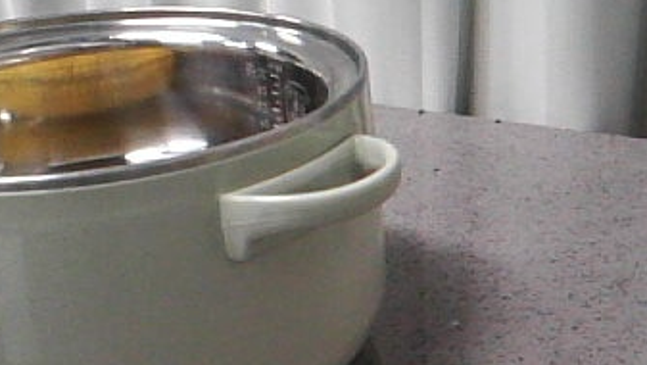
Question: Two boxes are each made to snugly fit one item, the handle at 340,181 or the pot at 75,248. Which box is made for the pot at 75,248, the smaller box or the bigger box?
[1] the smaller box
[2] the bigger box
Answer: 2

Question: If the pot at 75,248 were slid sideways to the farther side edge of the photo, which edge would it reach, right or left?
[1] right
[2] left
Answer: 1

